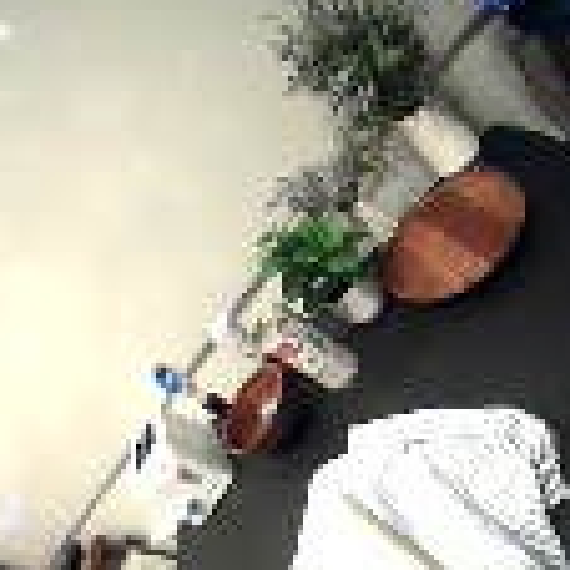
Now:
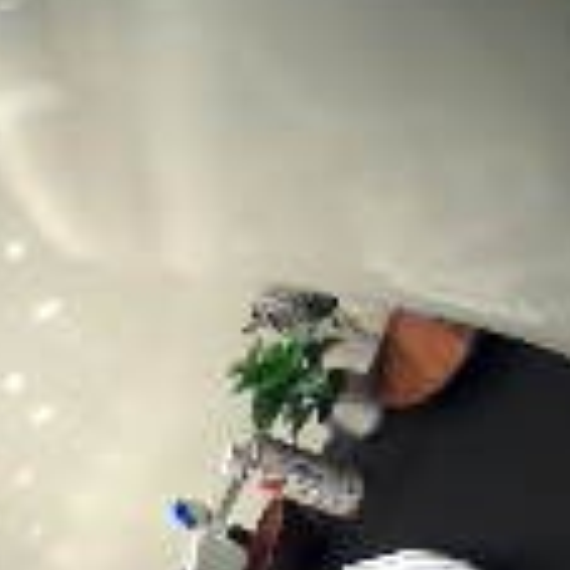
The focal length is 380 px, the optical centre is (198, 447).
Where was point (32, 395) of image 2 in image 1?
out of view
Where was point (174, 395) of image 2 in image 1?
[158, 260]
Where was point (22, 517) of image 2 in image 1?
out of view
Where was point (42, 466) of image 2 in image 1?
out of view
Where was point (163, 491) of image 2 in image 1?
[121, 361]
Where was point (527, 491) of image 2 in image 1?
[530, 372]
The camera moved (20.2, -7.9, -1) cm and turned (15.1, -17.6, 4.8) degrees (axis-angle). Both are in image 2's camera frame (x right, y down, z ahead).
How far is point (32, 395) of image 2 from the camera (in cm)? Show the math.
Match in image 1: out of view, so can't triangulate
Depth ≈ 98.5 cm
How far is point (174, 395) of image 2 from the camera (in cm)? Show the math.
Match in image 1: (158, 260)
Lens distortion: too large to triangulate
Depth ≈ 88.7 cm
